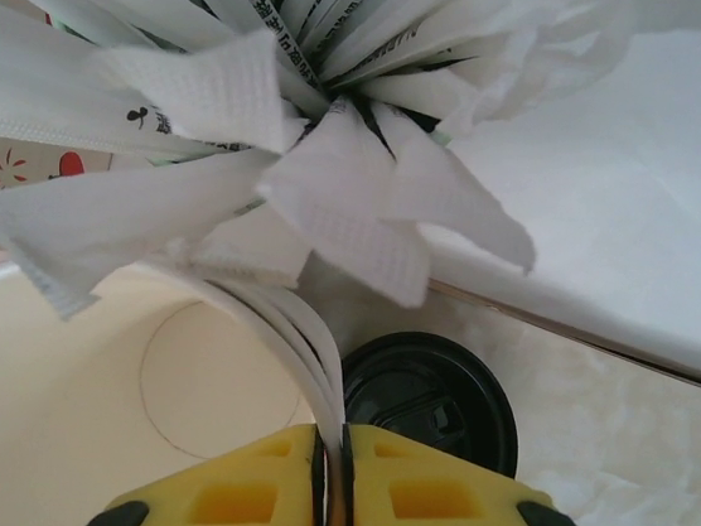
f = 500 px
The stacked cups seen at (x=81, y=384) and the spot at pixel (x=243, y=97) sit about 10.3 cm from each other.
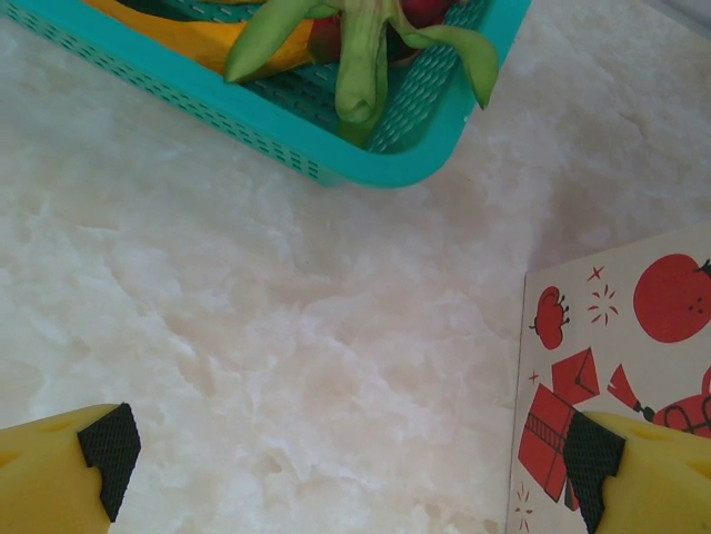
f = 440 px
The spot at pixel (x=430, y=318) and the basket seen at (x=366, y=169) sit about 13.1 cm from each other.
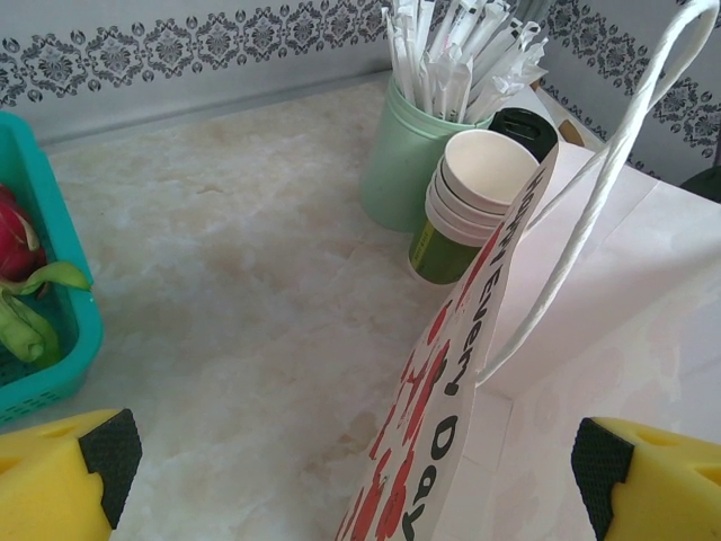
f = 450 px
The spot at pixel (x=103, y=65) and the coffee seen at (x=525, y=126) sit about 47.0 cm from each other.
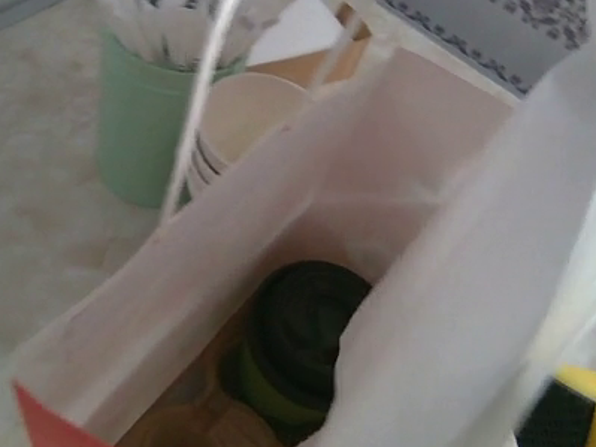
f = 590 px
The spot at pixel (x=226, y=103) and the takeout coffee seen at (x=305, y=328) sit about 15.3 cm from each other.
